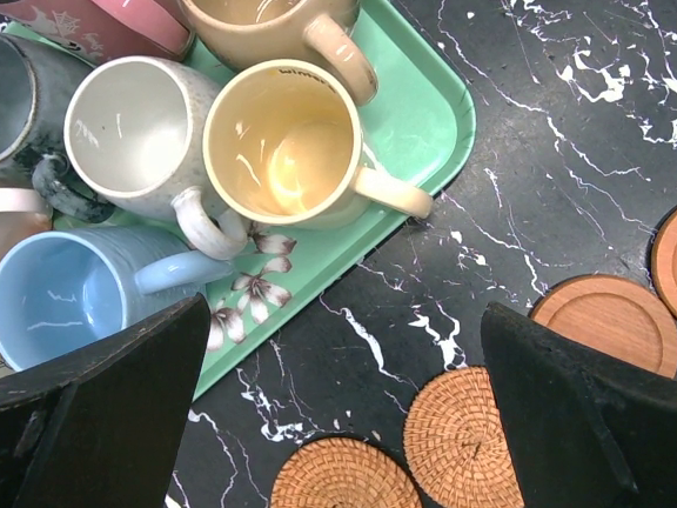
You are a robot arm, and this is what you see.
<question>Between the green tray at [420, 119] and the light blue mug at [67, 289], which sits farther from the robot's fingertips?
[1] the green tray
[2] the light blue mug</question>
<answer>2</answer>
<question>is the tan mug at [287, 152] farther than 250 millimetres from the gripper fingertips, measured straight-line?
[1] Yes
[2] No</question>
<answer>2</answer>
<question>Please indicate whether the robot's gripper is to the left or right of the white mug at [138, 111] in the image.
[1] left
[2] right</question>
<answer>2</answer>
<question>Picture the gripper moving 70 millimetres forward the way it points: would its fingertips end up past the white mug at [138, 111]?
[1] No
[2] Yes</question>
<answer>1</answer>
